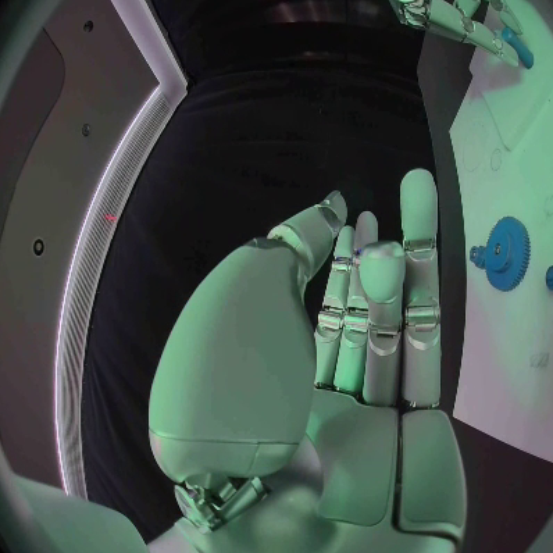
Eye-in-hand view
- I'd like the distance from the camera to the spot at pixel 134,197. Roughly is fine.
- 113cm
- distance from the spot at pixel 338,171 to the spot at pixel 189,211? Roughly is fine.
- 70cm
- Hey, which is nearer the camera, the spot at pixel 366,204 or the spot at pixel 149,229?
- the spot at pixel 366,204
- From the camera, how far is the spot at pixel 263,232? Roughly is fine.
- 70cm
